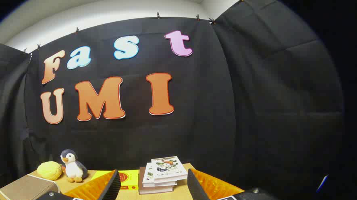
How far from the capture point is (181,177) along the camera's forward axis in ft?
1.457

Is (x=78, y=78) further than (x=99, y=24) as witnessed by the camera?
No

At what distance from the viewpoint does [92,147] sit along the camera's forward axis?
696 mm

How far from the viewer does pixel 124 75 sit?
2.649 feet

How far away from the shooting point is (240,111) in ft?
2.786

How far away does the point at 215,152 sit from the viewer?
0.822 metres

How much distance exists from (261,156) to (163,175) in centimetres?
70.7

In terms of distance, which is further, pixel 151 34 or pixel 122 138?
pixel 151 34

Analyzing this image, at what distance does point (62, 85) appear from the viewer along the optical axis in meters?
0.711

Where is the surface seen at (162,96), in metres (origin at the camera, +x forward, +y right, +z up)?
(0.836, -0.102, 0.026)

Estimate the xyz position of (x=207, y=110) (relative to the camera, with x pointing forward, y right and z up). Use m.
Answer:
(0.864, 0.193, -0.076)

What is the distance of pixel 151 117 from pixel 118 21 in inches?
38.58

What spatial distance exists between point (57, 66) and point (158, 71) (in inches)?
33.69

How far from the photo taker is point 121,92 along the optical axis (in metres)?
0.788

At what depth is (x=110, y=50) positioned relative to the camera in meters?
0.818

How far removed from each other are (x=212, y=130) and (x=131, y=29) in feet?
3.436

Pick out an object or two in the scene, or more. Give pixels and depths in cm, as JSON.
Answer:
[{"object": "penguin plush", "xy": [72, 165], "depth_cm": 44.3}]
